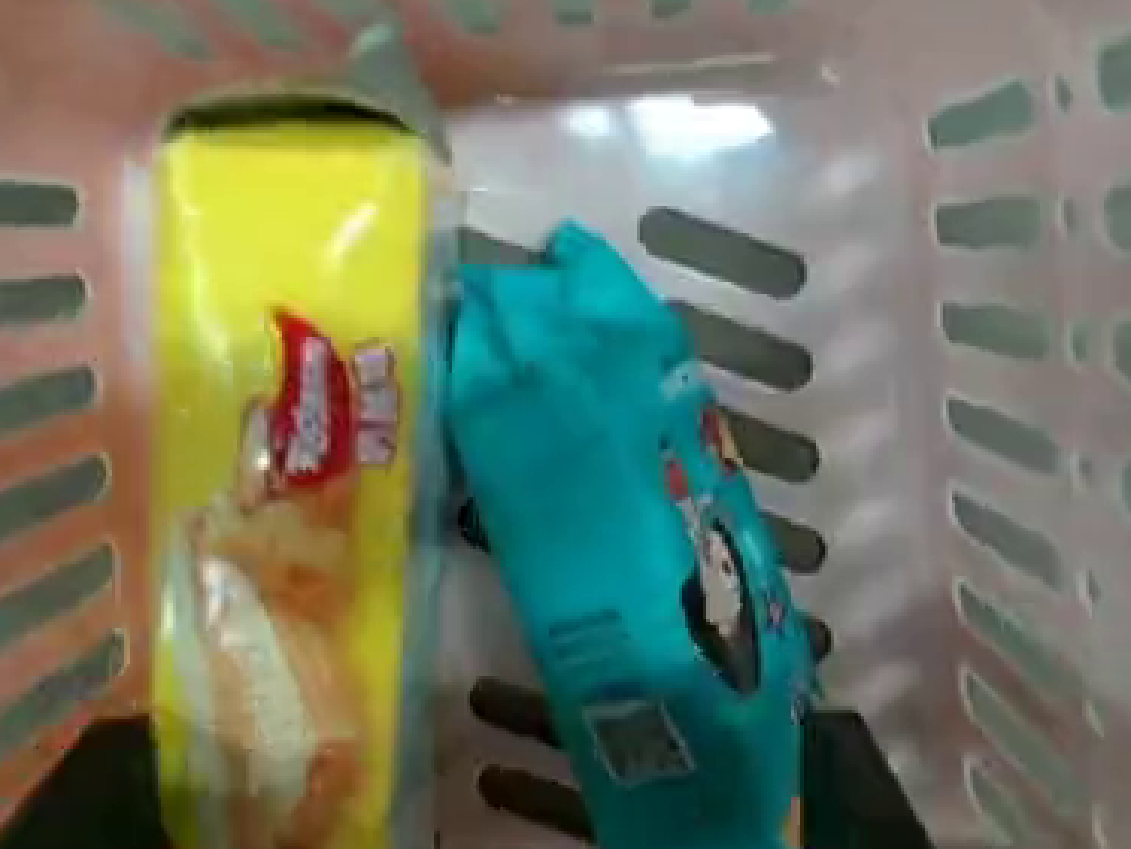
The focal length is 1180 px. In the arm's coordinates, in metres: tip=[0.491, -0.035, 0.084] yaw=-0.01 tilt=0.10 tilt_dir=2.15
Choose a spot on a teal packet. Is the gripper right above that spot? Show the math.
Teal packet: pixel (638, 586)
Where the gripper would land: (514, 638)
Error right in the image: about 0.021 m
Error up in the image: about 0.011 m
Image right, in the arm's axes = (cos(yaw), sin(yaw)) = (cos(-0.01), sin(-0.01)) = (1.000, -0.010)
Image up, in the arm's axes = (-sin(yaw), cos(yaw)) = (0.010, 1.000)
Move = error right * image right + error up * image up = 0.021 * (1.000, -0.010) + 0.011 * (0.010, 1.000) = (0.021, 0.011) m
New position = tip + move = (0.491, -0.035) + (0.021, 0.011) = (0.512, -0.024) m
Distance to move = sqrt(0.021^2 + 0.011^2) = 0.024 m
Lined up (within 0.02 m)? 0.024 >= 0.02, so no
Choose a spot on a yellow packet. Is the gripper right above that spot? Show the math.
Yellow packet: pixel (295, 586)
Where the gripper would land: (514, 638)
Error right in the image: about -0.020 m
Error up in the image: about 0.023 m
Image right, in the arm's axes = (cos(yaw), sin(yaw)) = (cos(-0.01), sin(-0.01)) = (1.000, -0.010)
Image up, in the arm's axes = (-sin(yaw), cos(yaw)) = (0.010, 1.000)
Move = error right * image right + error up * image up = -0.020 * (1.000, -0.010) + 0.023 * (0.010, 1.000) = (-0.020, 0.023) m
New position = tip + move = (0.491, -0.035) + (-0.020, 0.023) = (0.471, -0.012) m
Distance to move = sqrt((-0.020)^2 + 0.023^2) = 0.030 m
Lined up (within 0.02 m)? 0.030 >= 0.02, so no
